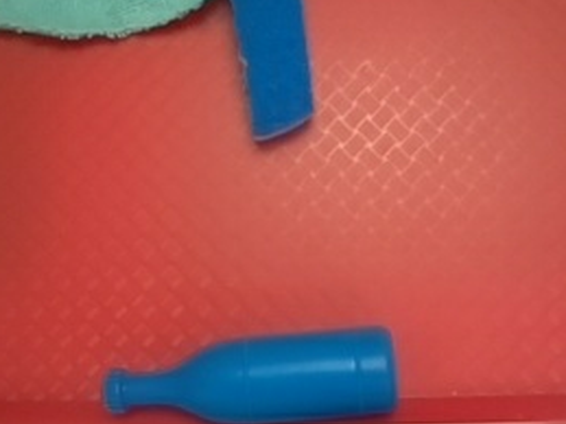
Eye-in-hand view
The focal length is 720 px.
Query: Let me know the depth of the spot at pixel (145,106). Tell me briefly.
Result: The depth of the spot at pixel (145,106) is 30.9 cm.
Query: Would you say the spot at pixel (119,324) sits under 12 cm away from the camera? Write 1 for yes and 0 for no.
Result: 0
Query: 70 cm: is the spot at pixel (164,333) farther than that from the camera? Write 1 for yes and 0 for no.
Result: 0
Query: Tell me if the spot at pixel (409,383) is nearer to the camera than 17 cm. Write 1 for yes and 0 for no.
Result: 0
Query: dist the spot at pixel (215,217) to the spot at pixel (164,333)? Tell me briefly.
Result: Going straight from the spot at pixel (215,217) to the spot at pixel (164,333) covers 5.1 cm.
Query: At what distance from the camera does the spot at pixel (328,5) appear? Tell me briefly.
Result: The spot at pixel (328,5) has a depth from the camera of 30.8 cm.
